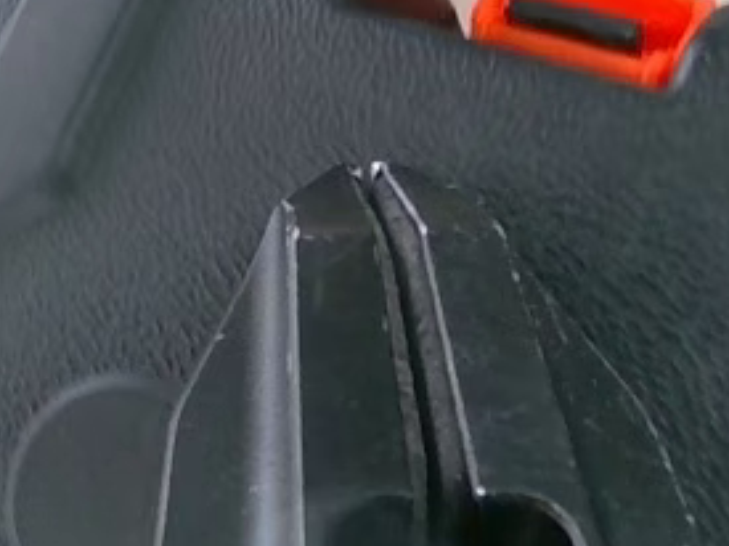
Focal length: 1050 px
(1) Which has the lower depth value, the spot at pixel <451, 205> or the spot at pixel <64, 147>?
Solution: spot at pixel <451, 205>
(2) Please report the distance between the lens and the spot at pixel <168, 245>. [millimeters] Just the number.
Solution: 108
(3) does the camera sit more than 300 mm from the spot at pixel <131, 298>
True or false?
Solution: False
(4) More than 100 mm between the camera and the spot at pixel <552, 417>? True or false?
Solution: False
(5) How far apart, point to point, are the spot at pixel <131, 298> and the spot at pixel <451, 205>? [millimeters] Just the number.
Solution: 36
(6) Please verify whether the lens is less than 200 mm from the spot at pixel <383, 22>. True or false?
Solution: True
